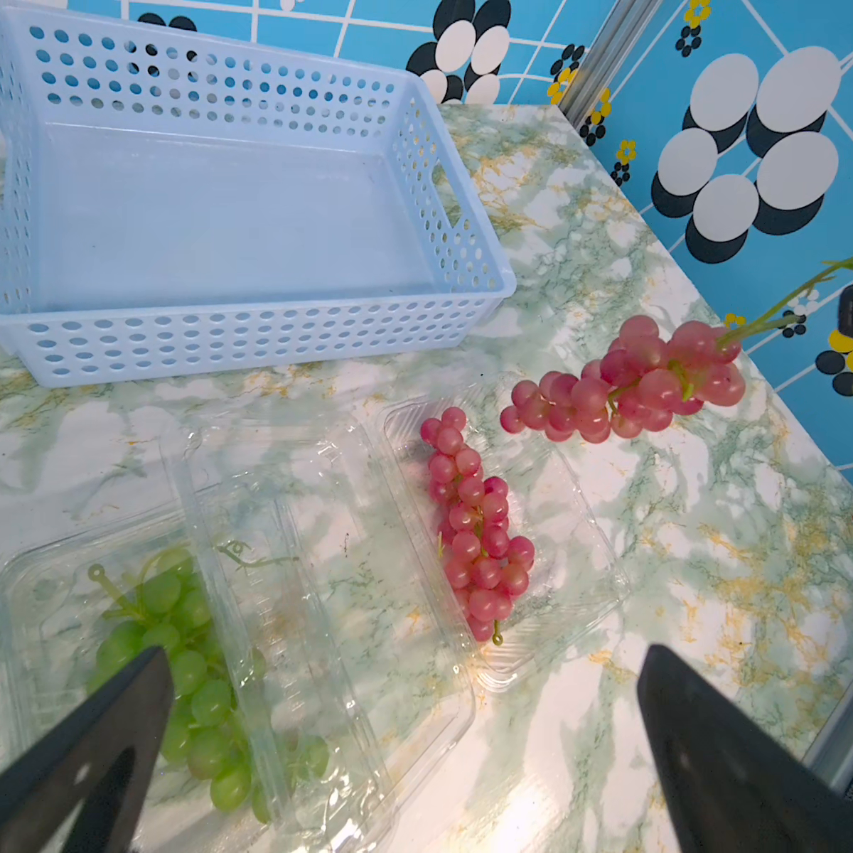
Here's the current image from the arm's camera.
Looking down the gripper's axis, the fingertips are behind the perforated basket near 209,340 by 23.1 centimeters.
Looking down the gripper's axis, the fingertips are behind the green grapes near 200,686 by 9.0 centimeters.
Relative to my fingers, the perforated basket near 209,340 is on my left.
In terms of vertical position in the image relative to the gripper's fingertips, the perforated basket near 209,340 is further up.
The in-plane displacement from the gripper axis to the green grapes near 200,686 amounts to 9.7 centimeters left and 13.8 centimeters down.
